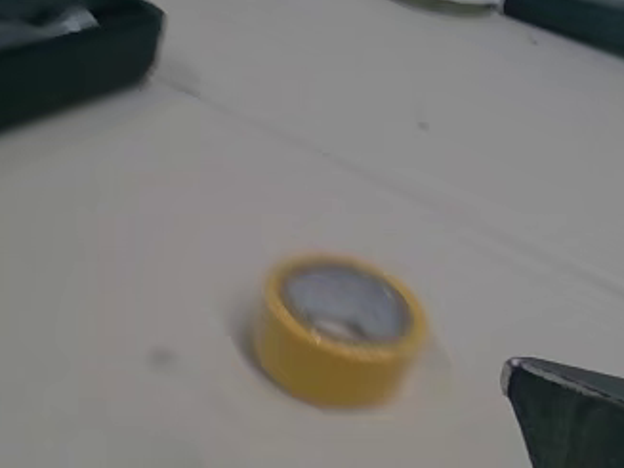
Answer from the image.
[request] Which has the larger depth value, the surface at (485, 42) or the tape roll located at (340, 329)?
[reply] The surface at (485, 42).
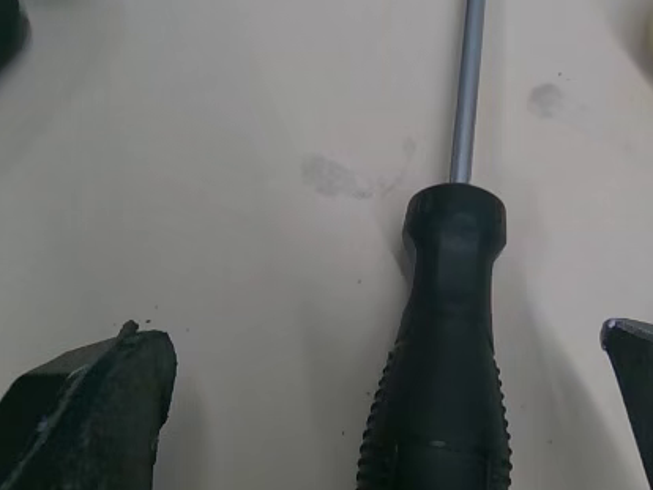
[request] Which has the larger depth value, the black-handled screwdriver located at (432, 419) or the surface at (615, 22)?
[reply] The surface at (615, 22).
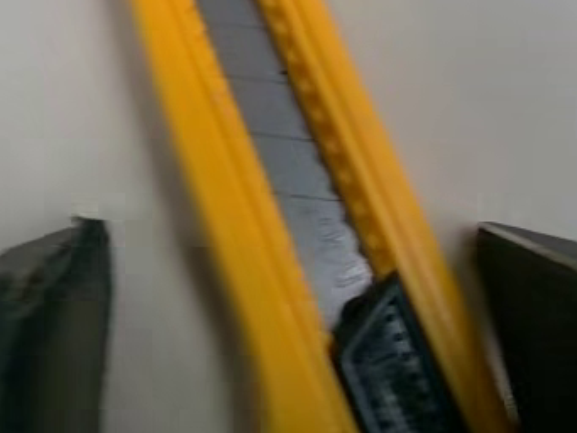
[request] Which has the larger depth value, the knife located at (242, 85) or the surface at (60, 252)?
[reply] The knife located at (242, 85).
